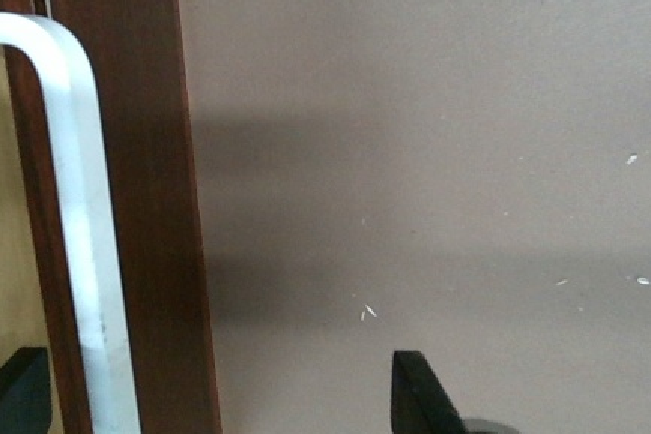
How far away from the fingertips is the handle? Tell me briefly.
It's 99 mm.
